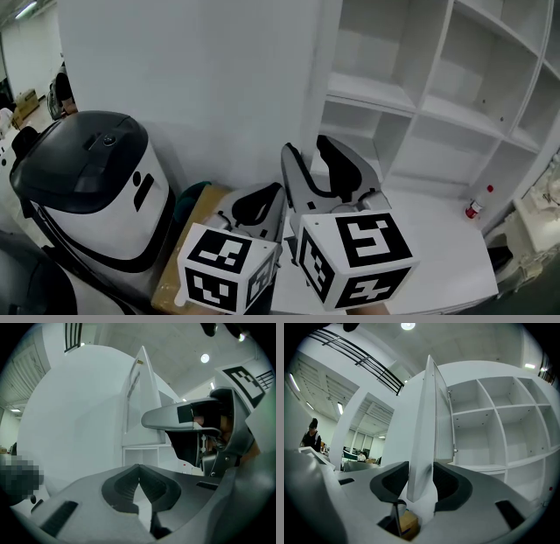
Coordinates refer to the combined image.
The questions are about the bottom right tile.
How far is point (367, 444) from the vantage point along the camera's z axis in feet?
16.203

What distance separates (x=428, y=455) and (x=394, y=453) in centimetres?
101.4

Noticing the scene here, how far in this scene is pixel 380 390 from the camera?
1.274 metres

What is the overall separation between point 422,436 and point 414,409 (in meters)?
1.002

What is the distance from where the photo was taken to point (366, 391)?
0.986 metres

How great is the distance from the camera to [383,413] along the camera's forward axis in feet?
6.844

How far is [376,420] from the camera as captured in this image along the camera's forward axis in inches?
98.71

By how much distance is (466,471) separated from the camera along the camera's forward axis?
5.5cm

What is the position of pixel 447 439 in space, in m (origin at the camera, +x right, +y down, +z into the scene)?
(0.092, 0.027, 0.223)

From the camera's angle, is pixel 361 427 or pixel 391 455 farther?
pixel 361 427

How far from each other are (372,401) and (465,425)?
6.892 ft

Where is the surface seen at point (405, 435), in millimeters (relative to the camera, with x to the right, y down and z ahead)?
(-235, 55, 938)

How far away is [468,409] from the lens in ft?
1.772

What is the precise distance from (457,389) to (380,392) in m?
1.630

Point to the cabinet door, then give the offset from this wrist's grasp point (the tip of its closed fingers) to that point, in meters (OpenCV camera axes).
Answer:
(424, 431), offset (0.011, -0.053, 0.000)

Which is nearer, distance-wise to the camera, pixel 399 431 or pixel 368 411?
pixel 399 431

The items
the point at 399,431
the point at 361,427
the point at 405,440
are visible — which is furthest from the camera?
the point at 361,427

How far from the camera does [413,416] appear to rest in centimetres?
99.1
